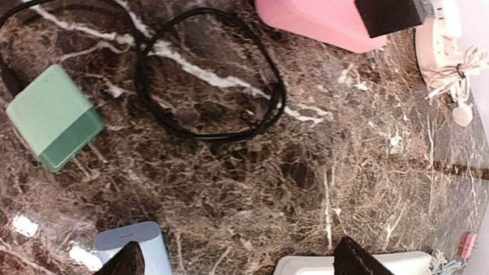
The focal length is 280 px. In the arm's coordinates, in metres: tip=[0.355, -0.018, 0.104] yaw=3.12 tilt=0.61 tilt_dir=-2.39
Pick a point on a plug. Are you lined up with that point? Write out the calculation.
Plug: pixel (52, 115)
Where the gripper would land if lowered vertically: (175, 190)
Error right in the picture ≈ -0.072 m
Error up in the picture ≈ 0.052 m
Picture right, in the arm's axes = (cos(yaw), sin(yaw)) = (cos(3.12), sin(3.12)) = (-1.000, 0.022)
Picture up, in the arm's axes = (-sin(yaw), cos(yaw)) = (-0.022, -1.000)
Move = error right · picture right + error up · picture up = -0.072 · (-1.000, 0.022) + 0.052 · (-0.022, -1.000) = (0.071, -0.054) m
Target = tip + move = (0.355, -0.018) + (0.071, -0.054) = (0.426, -0.072) m
Length of the move = √(0.071² + (-0.054)²) = 0.089 m
Lined up (within 0.02 m)? 0.089 ≥ 0.02, so no
